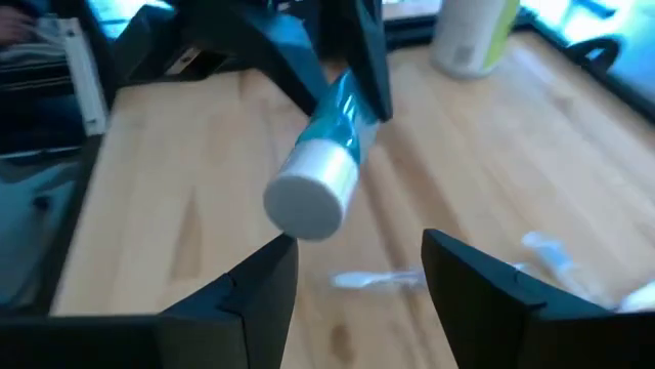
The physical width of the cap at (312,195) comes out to 0.021 m.
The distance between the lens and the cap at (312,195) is 0.084 m.
